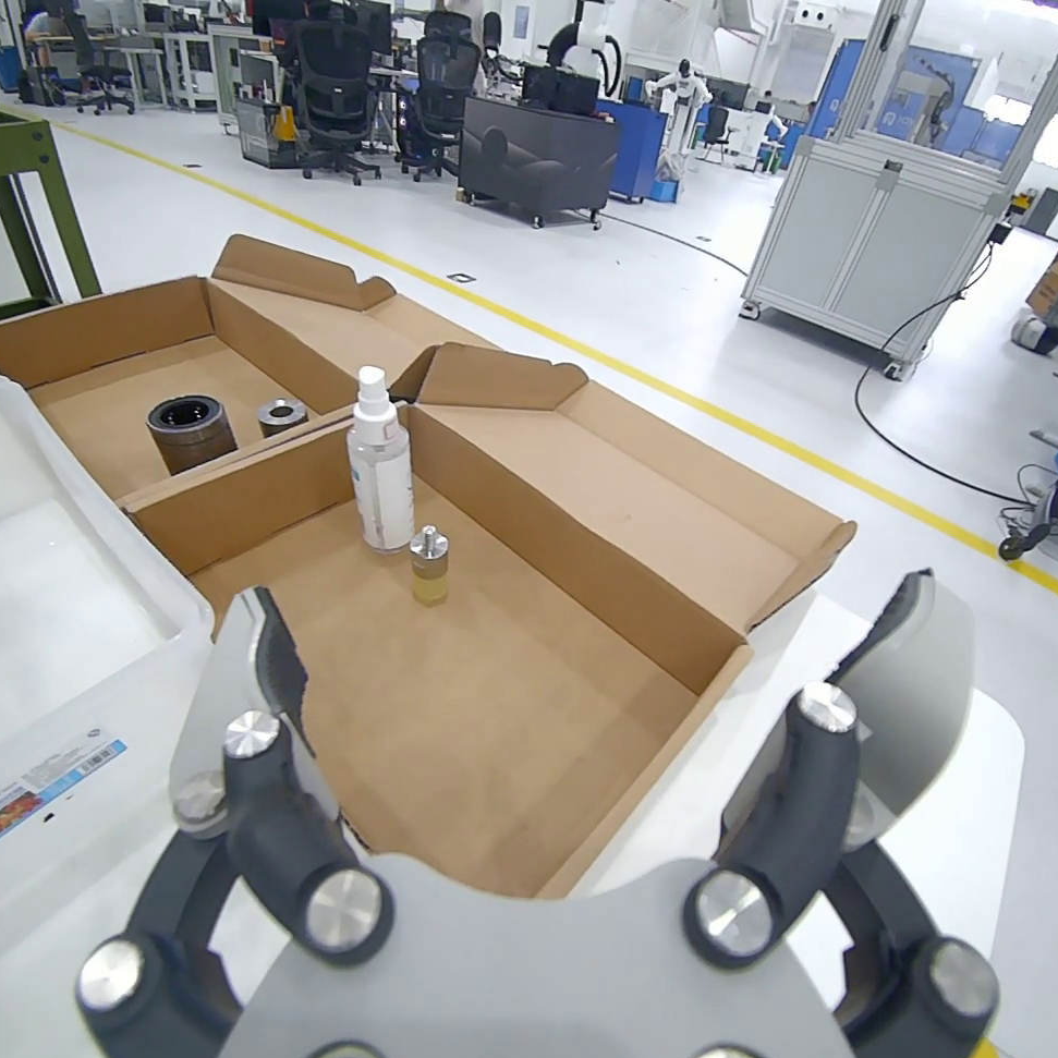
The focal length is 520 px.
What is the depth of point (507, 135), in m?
3.174
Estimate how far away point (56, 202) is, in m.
0.626
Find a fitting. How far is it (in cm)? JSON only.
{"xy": [428, 567], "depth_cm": 35.6}
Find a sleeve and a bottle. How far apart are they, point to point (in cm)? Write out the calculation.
Sleeve: at (192, 435), depth ~ 36.9 cm
Bottle: at (379, 481), depth ~ 35.9 cm
Gap in the image plane ~ 14.6 cm
Depth gap = 36.9 - 35.9 = 1.0 cm
Distance = sqrt(gap in the image plane**2 + depth gap**2) = sqrt(14.6**2 + 1.0**2) = 14.6 cm
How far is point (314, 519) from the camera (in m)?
0.419
